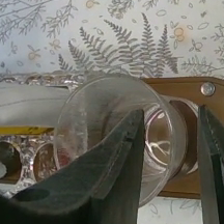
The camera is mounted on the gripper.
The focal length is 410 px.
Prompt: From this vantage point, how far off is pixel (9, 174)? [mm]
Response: Roughly 340mm.

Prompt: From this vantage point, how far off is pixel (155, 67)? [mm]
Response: Roughly 386mm.

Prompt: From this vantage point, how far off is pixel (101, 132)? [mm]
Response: Roughly 301mm.

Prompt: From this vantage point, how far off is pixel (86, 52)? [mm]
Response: Roughly 425mm.

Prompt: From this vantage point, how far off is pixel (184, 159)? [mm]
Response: Roughly 268mm.

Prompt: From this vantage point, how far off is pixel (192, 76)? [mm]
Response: Roughly 341mm.

